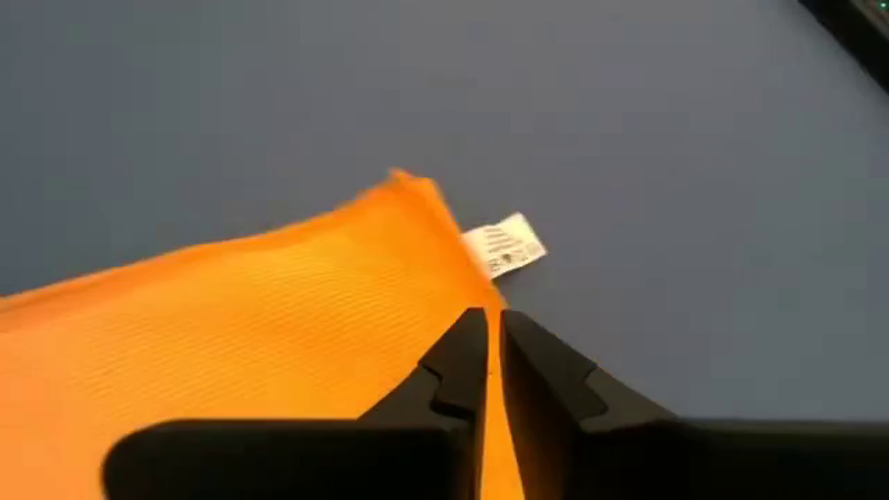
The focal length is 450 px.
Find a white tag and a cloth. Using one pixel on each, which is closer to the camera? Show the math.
White tag: pixel (504, 243), depth ~ 19.2 cm
Cloth: pixel (272, 325), depth ~ 15.7 cm
Compare the depths: 15.7 < 19.2
Closer to the camera: cloth
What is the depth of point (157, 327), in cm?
15.1
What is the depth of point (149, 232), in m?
0.164
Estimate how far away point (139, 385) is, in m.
0.142
